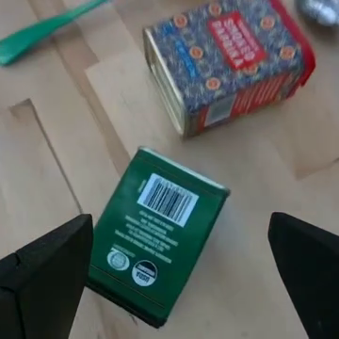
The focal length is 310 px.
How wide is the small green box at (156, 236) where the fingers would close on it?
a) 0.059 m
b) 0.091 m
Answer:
a)
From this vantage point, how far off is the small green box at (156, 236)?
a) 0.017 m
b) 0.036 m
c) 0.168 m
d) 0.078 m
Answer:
c)
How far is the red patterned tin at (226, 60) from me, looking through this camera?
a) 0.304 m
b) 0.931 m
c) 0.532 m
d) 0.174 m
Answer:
d)
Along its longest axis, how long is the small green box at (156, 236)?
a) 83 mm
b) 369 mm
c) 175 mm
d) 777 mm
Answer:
a)
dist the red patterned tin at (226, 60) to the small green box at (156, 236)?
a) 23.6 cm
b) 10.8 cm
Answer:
b)
